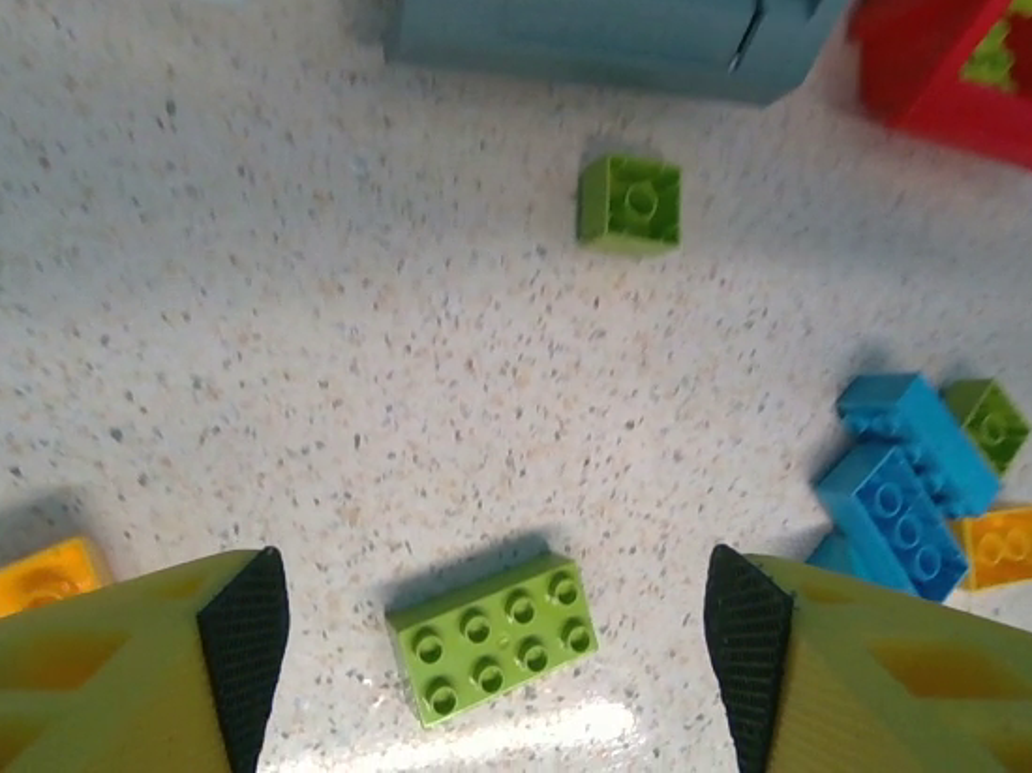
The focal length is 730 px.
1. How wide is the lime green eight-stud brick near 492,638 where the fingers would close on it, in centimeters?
3.4 centimeters
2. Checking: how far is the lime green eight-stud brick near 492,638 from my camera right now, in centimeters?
23.2 centimeters
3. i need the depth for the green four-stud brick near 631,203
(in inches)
10.8 inches
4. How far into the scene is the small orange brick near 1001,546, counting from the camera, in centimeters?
31.0 centimeters
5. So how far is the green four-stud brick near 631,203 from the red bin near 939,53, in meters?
0.146 meters
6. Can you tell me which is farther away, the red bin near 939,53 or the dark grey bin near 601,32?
the red bin
